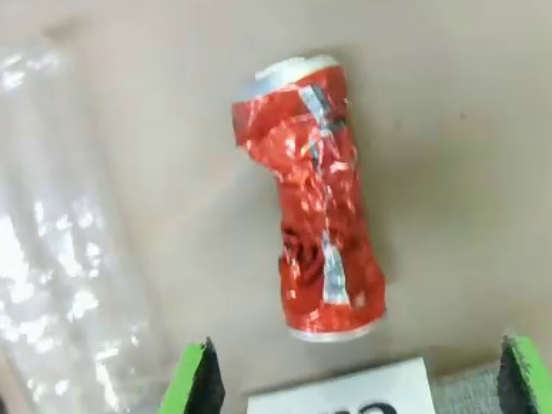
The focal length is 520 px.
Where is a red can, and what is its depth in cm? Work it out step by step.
Position in the image: (311, 216)
Edges: (281, 62), (335, 340)
Size in pixels = √((335 - 281)² + (340 - 62)²) = 283 px
True size ≈ 12.7 cm
Distance from the camera = focal length · true size / size in pixels = 520 · 12.7 / 283 = 23.3 cm
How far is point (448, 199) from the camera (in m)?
0.270
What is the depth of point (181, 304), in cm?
28.9
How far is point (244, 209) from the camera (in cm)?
27.3
